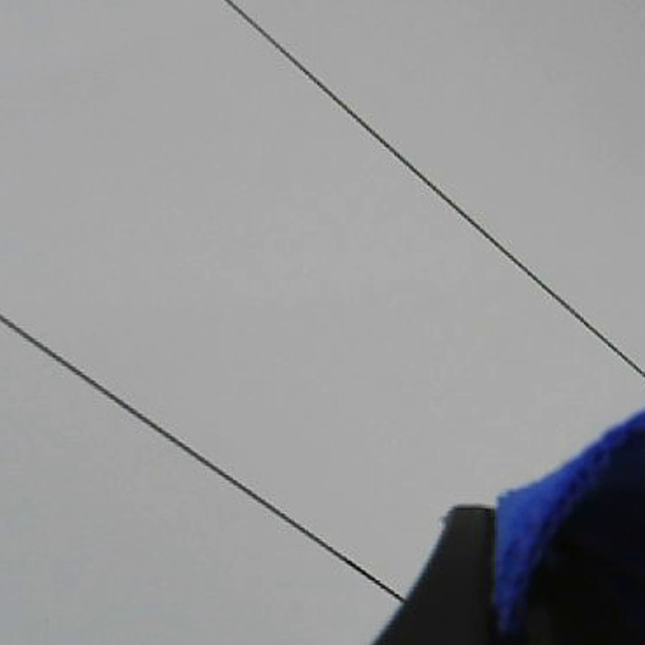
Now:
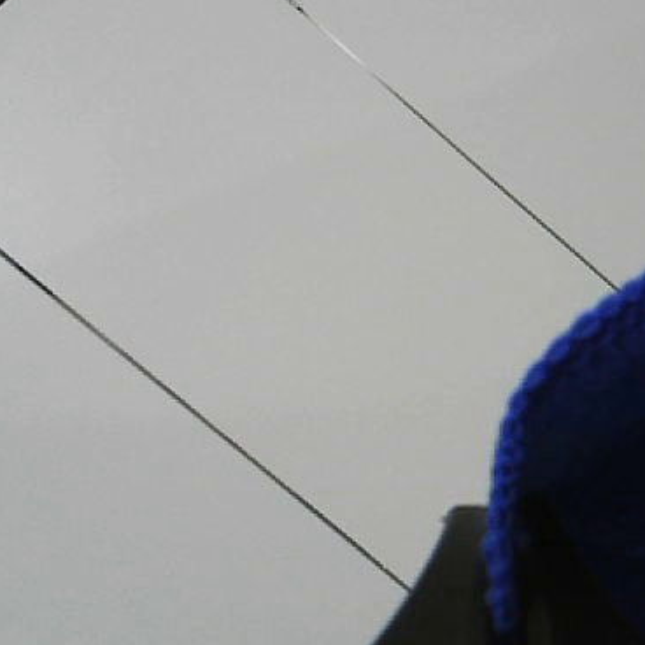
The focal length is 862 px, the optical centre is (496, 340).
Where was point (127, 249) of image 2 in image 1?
out of view
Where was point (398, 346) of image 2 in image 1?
[217, 248]
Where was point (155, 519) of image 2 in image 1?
out of view
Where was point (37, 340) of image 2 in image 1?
out of view
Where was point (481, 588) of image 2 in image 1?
on the gripper
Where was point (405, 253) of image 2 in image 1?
[221, 152]
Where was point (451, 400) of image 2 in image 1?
[274, 302]
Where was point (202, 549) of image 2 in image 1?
[17, 454]
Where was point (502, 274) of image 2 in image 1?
[324, 175]
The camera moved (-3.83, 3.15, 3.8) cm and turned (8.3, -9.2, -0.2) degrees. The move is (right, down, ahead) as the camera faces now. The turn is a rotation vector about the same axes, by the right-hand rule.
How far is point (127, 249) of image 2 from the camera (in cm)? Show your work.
In image 1: out of view, so can't triangulate
Estimated depth ≈ 86.5 cm
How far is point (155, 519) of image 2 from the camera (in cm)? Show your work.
In image 1: out of view, so can't triangulate
Estimated depth ≈ 84.6 cm
